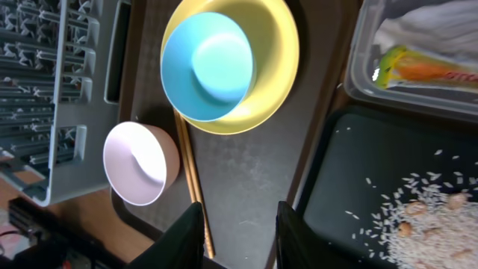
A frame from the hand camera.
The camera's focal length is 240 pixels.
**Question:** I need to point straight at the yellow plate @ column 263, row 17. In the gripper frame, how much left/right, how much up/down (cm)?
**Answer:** Go 2.9 centimeters right and 7.7 centimeters up.

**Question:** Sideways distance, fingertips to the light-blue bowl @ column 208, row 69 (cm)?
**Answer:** Roughly 4.0 centimeters left.

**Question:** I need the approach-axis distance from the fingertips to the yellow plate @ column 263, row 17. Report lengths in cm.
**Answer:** Around 24.2 centimeters to go.

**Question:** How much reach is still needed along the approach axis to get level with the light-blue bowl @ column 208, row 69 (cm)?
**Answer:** Close to 25.3 centimeters.

